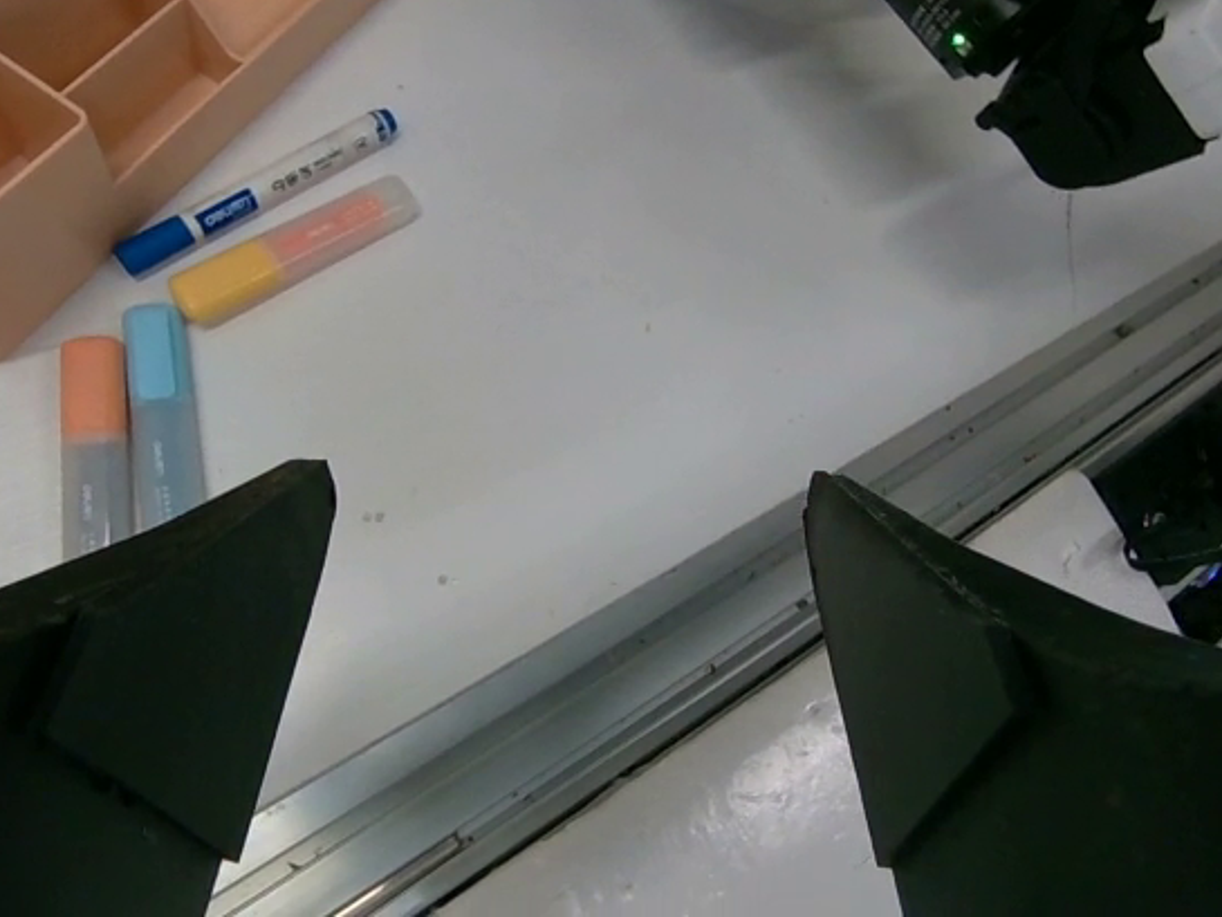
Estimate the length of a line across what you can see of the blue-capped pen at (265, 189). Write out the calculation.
Physical size: about 14.3 cm
Opposite edges: (122, 264), (396, 121)
Apparent size = sqrt((396 - 122)^2 + (264 - 121)^2) = 309 px
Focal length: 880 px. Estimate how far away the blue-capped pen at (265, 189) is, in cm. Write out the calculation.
Depth = focal length * physical size / apparent size = 880 * 14.3 / 309 = 40.7 cm
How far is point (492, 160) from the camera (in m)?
0.455
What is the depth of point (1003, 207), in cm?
54.9
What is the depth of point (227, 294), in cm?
38.0
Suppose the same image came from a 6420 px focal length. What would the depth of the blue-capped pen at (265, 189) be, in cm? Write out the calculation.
Depth = focal length * physical size / apparent size = 6420 * 14.3 / 309 = 297.1 cm
